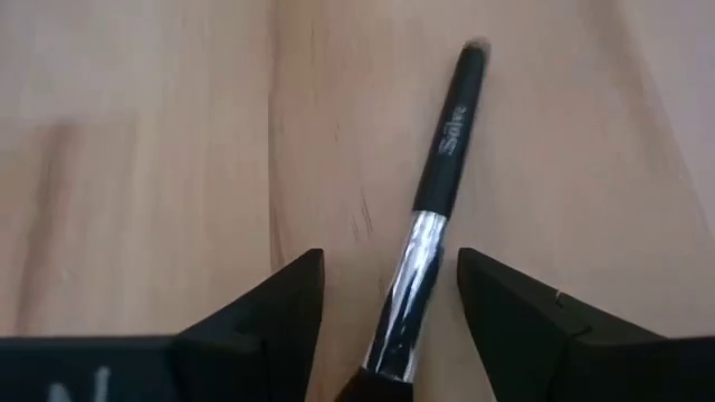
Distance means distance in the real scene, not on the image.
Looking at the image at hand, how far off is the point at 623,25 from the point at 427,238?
0.121 m

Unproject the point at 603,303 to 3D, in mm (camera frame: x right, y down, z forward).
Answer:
(75, 31, 111)

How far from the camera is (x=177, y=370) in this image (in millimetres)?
36

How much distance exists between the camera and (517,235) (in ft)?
0.385

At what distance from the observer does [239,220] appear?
0.119 metres

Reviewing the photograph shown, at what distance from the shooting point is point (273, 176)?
12.4 centimetres

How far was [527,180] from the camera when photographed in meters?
0.123

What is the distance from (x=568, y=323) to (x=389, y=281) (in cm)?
5.8

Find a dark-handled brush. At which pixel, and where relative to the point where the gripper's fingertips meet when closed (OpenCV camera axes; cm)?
(444, 156), offset (1.7, -3.4, 0.7)

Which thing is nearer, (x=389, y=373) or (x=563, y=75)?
(x=389, y=373)

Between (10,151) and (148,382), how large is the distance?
14.2cm

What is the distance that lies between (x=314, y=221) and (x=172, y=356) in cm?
8.4

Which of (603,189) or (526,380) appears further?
(603,189)

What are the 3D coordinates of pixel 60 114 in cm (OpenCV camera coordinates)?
(-11.0, -3.3, 13.1)

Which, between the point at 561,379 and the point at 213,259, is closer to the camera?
the point at 561,379

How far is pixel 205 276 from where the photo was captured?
11.4 centimetres

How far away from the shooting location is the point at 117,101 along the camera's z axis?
0.436ft

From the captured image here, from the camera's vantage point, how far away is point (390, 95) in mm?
133
